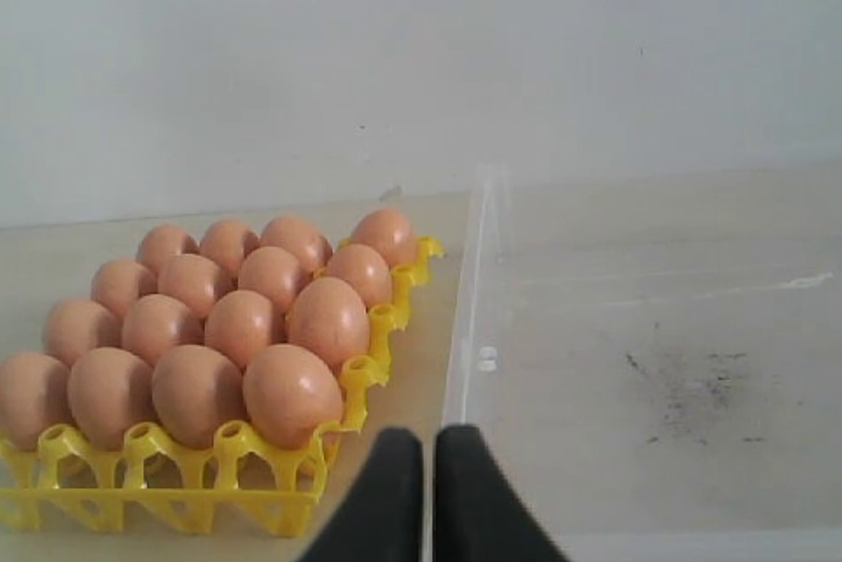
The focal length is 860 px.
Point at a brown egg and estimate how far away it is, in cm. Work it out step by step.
Pixel: (291, 393)
Opposite edges: (258, 353), (314, 428)
Size in pixels = √((314 - 258)² + (428 - 353)²) = 94 px
Actual size ≈ 4.5 cm
Distance from the camera = focal length × actual size / size in pixels = 860 × 4.5 / 94 = 41.2 cm
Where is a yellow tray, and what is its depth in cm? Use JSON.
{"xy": [90, 484], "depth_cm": 43.1}
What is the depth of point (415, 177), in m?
0.714
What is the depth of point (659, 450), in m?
0.404
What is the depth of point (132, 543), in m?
0.415
